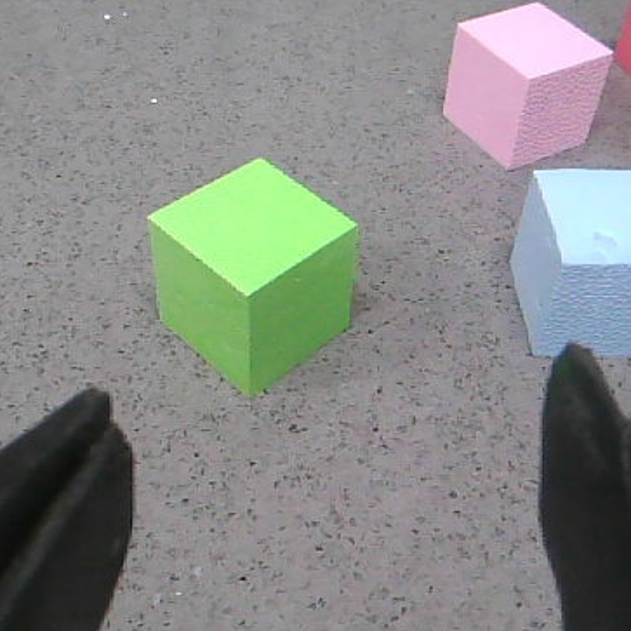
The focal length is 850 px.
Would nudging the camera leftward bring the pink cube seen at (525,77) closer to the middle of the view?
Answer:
no
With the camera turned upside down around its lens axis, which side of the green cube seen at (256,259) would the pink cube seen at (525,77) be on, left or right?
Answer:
left
